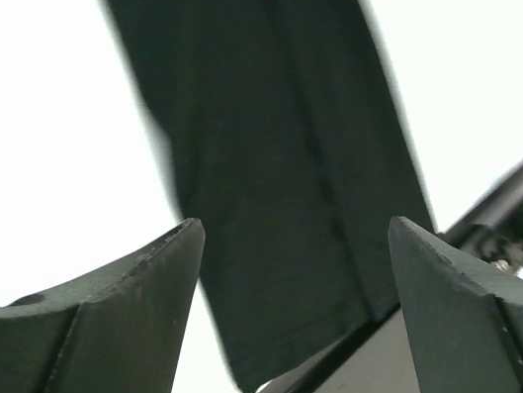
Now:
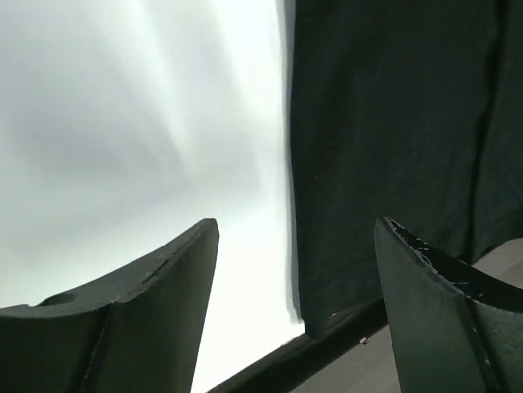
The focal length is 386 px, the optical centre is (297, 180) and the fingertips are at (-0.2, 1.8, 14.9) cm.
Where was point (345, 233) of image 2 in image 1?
[253, 320]
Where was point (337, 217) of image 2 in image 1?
[243, 311]
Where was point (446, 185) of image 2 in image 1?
[325, 271]
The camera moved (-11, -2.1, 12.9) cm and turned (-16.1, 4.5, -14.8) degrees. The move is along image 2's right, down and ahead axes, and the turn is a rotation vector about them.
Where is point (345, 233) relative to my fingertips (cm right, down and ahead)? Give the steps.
In image 1: (253, 320)
Lens distortion: small
With the camera's turn undone = (253, 320) rotated by (16.1, -4.5, 14.8) degrees = (206, 189)
Shift in x = 206 - 345 = -139 px
Pixels from centre = 206 - 297 = -91 px
Depth = (focal length × move right - pixels from centre × move ahead) / shift = (386 × (-11) - (-91) × 12.9) / (-139) = (-4246 - (-1173.9)) / (-139) = -3072.1 / (-139) = 22.1 cm
Right of the camera = (x - centre x) × depth / focal length = (345 - 297) × 22.1 / 386 = 2.7 cm
Down from the camera = (y - centre y) × depth / focal length = (233 - 180) × 22.1 / 386 = 3.0 cm
Offset = (right, down, depth) - fingertips = (2.7, 3.0, 22.1) - (-0.2, 1.8, 14.9) = (2.9, 1.2, 7.2) cm
Between the fingers? no
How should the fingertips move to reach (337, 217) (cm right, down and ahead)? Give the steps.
In image 1: (243, 311)
Lens distortion: small
With the camera's turn undone = (243, 311) rotated by (16.1, -4.5, 14.8) degrees = (198, 179)
Shift in x = 198 - 337 = -139 px
Pixels from centre = 198 - 297 = -99 px
Depth = (focal length × move right - pixels from centre × move ahead) / shift = (386 × (-11) - (-99) × 12.9) / (-139) = (-4246 - (-1277.1)) / (-139) = -2968.9 / (-139) = 21.4 cm
Right of the camera = (x - centre x) × depth / focal length = (337 - 297) × 21.4 / 386 = 2.2 cm
Down from the camera = (y - centre y) × depth / focal length = (217 - 180) × 21.4 / 386 = 2.1 cm
Offset = (right, down, depth) - fingertips = (2.2, 2.1, 21.4) - (-0.2, 1.8, 14.9) = (2.4, 0.3, 6.5) cm
Between the fingers? no
